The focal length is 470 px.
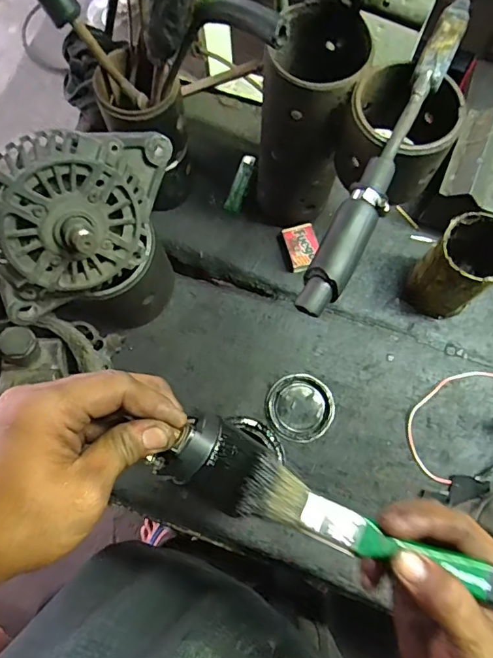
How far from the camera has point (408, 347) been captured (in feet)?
1.820

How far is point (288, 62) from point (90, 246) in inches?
10.01

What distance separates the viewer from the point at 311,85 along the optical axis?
375 mm

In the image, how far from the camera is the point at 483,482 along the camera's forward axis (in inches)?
20.11

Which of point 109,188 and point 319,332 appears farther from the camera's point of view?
point 319,332

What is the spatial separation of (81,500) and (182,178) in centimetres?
41.5

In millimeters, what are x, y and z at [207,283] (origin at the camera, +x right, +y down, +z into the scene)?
(-48, -57, 590)

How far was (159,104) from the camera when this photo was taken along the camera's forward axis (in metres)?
0.434

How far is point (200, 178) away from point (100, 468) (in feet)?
1.474

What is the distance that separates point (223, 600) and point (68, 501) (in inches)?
10.64

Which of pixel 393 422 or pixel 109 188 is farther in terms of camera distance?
pixel 393 422

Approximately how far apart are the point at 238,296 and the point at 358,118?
0.866ft

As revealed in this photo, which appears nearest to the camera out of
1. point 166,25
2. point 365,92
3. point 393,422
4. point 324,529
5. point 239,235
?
point 324,529

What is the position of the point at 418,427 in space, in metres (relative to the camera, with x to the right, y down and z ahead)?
(0.194, 0.110, 0.530)

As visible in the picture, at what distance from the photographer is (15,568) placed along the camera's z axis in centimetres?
22.9

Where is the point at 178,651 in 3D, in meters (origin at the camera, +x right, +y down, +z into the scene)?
(-0.047, 0.221, 0.324)

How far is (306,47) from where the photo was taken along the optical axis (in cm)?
42.9

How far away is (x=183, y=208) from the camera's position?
601mm

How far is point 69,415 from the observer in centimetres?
23.9

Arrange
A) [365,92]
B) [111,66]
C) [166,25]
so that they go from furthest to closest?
1. [111,66]
2. [365,92]
3. [166,25]

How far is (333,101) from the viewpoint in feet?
1.271

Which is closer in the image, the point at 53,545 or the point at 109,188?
the point at 53,545

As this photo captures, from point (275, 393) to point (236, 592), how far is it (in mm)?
208
